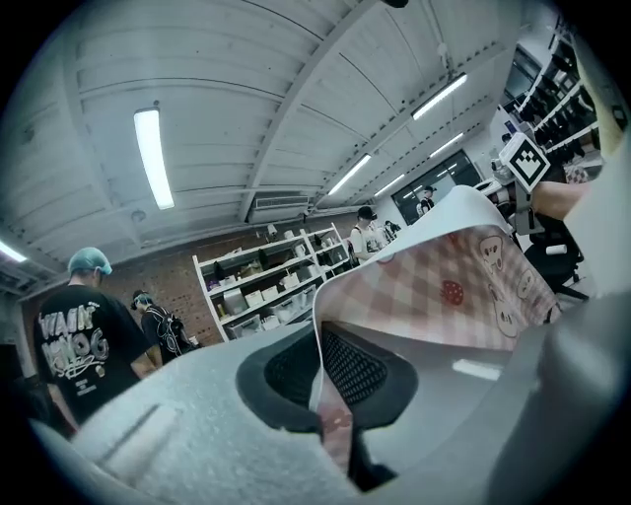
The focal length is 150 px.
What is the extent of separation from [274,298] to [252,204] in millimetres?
1735

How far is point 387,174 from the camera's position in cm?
419.4

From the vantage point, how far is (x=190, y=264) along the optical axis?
2.142 metres

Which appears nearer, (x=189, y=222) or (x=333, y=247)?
(x=189, y=222)

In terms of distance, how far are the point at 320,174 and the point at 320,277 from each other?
223.1 centimetres

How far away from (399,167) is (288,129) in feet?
13.019

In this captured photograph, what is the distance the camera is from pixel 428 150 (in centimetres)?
352.7

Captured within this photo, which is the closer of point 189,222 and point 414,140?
point 189,222

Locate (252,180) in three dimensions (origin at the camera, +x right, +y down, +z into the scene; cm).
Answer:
(-99.7, -103.7, 205.0)

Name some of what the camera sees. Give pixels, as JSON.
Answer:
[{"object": "cloth", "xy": [444, 296]}]

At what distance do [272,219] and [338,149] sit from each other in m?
2.014

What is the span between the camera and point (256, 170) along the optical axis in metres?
1.886

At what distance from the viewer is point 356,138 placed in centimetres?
226.8

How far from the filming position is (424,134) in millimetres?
2678

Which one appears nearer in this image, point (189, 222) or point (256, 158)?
point (256, 158)

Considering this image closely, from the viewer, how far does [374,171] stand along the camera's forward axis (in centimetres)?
382.8

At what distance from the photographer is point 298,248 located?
115.44 inches

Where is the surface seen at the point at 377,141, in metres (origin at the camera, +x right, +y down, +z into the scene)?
(1.111, -2.039, 2.359)
